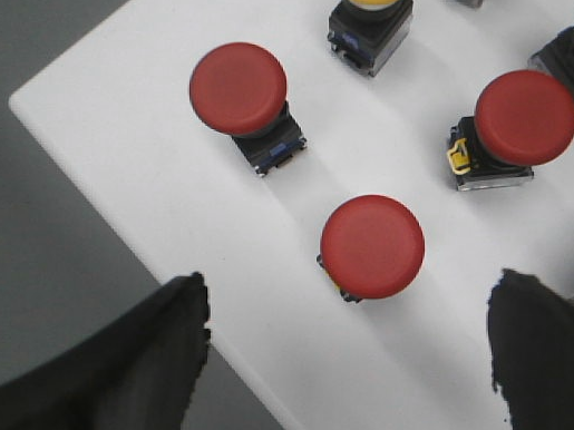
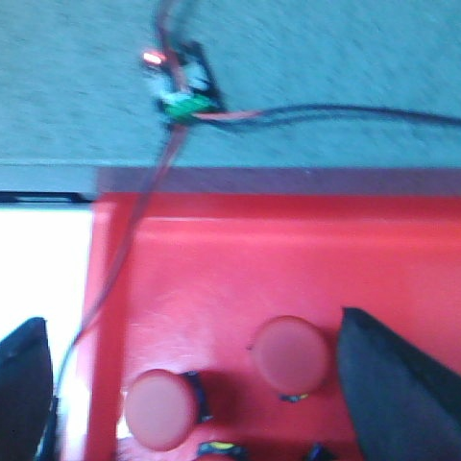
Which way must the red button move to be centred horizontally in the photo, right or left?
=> right
